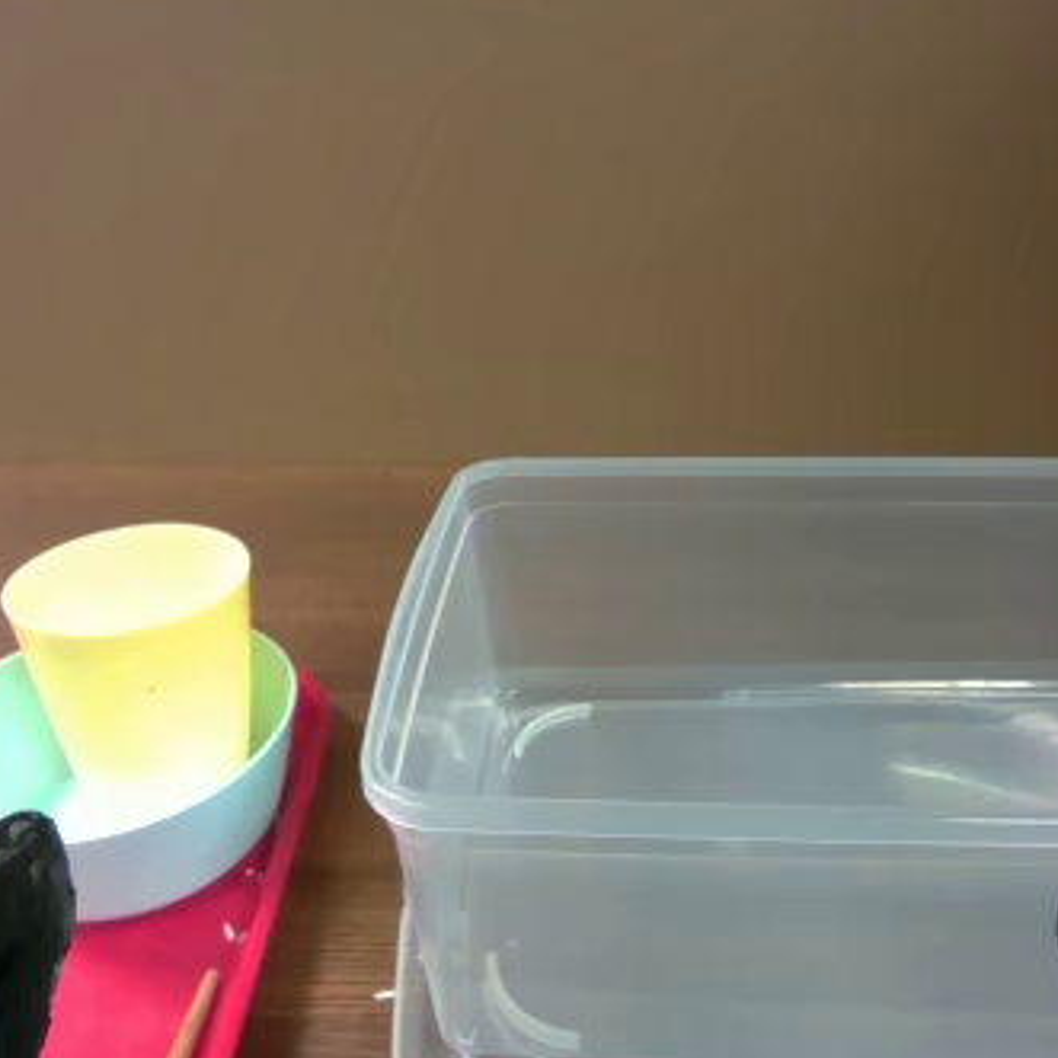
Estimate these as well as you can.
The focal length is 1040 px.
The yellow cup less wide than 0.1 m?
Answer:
Yes
